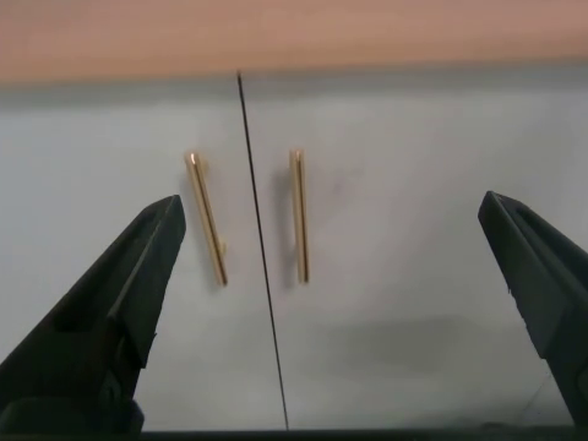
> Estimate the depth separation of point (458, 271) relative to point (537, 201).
2.5 inches
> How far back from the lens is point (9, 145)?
11.7 inches
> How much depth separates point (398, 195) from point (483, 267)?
2.8 inches
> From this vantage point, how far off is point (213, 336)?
19.0 inches
